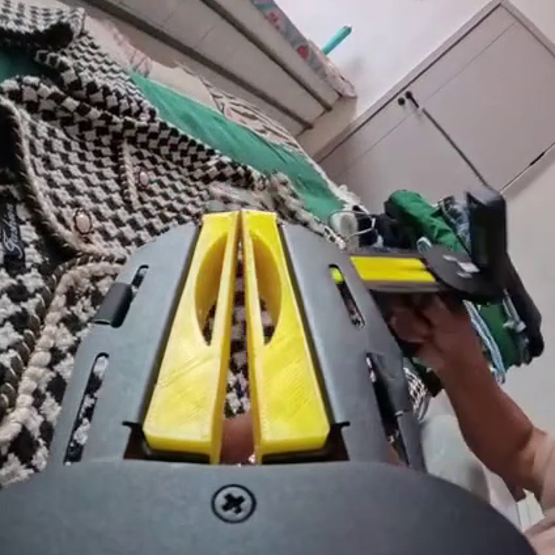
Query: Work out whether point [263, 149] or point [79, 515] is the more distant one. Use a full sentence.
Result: Comparing point [79, 515] and point [263, 149], the more distant object is point [263, 149].
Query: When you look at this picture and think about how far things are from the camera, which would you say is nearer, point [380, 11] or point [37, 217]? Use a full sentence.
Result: Point [380, 11] and point [37, 217] differ in depth, and the closer of them is point [37, 217].
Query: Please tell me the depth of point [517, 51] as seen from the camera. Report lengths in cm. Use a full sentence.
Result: In camera coordinates, point [517, 51] has a depth of 228.3 cm.
